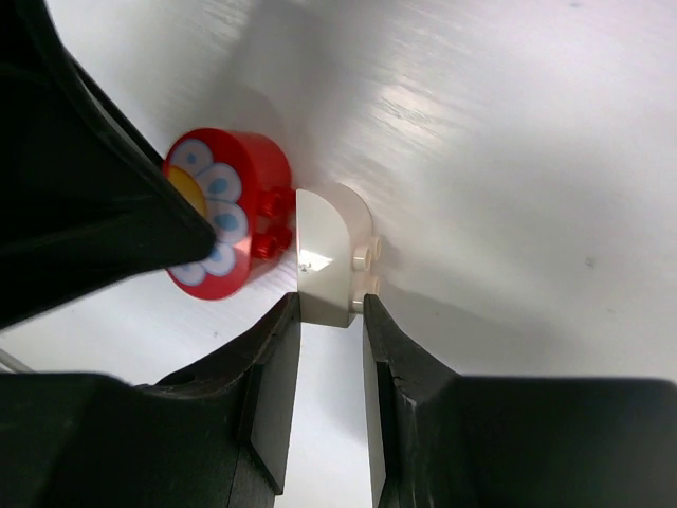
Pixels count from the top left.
Does the camera see the spot at pixel [643, 186] from a shorter distance than the spot at pixel [143, 251]? (Y/N)
N
Tell me if the spot at pixel [198, 54] is farther away than the spot at pixel [98, 182]. (Y/N)
Y
How far off is the spot at pixel [471, 209] from whoever took this picture? Roughly is fine.
0.16 meters
What depth does the camera see the spot at pixel [304, 218] at? Roughly is fine.
0.14 meters
